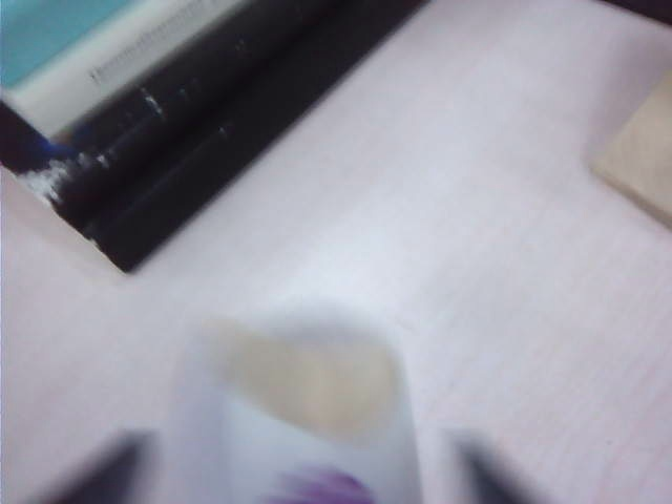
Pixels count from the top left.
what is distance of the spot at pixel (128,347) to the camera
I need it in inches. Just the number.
7.7
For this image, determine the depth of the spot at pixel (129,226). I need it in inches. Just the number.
7.7
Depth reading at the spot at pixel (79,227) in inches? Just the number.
7.4
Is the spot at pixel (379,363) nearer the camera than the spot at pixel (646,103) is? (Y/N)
Y
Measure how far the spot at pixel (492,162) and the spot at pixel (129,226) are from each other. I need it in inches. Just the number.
6.5
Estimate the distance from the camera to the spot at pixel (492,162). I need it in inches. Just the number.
9.0
